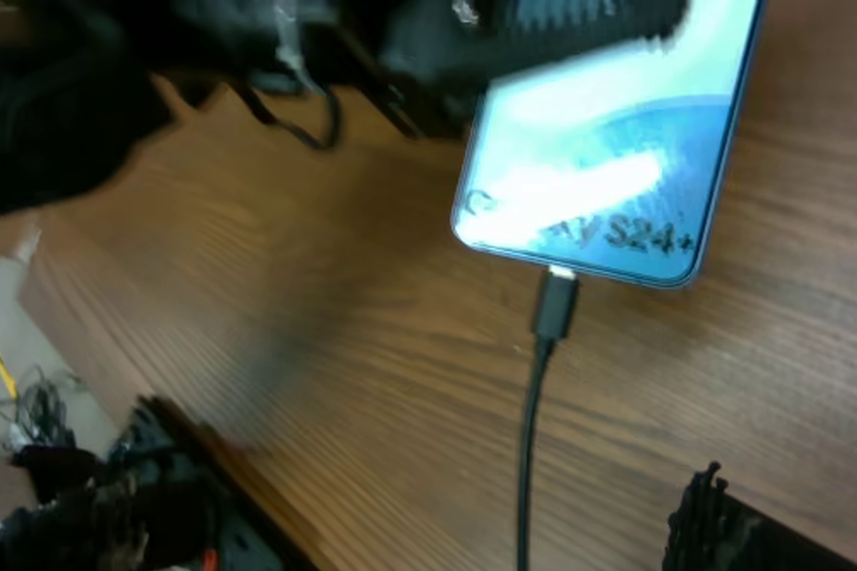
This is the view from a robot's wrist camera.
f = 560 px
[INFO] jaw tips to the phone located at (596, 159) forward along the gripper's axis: 0.103 m
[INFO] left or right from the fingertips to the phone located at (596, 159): right
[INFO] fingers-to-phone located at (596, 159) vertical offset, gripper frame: 0.041 m up
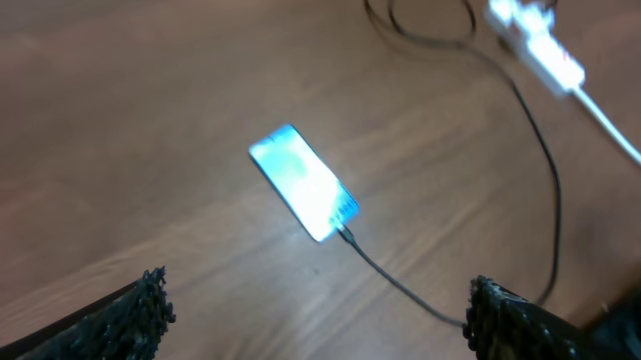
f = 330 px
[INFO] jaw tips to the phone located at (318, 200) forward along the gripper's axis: 0.310 m
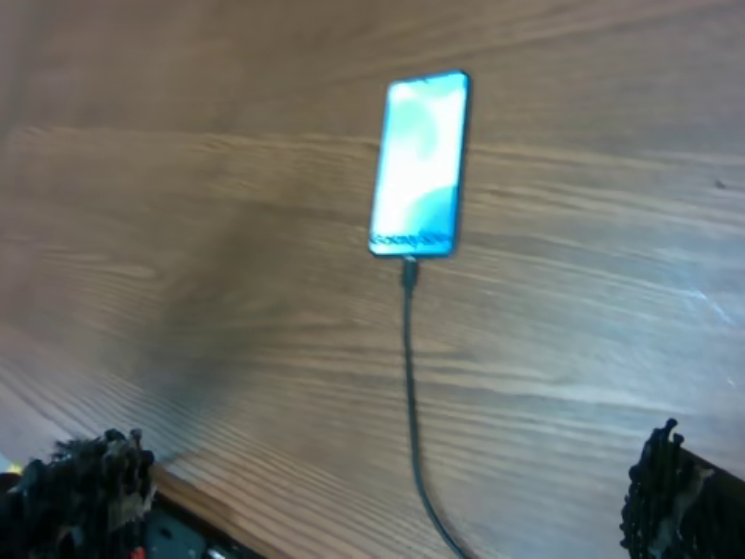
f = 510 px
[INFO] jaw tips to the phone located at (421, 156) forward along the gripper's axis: 0.351 m
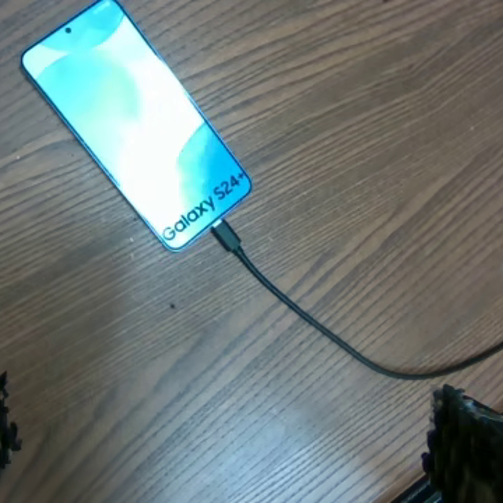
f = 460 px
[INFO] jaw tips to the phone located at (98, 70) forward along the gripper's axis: 0.240 m
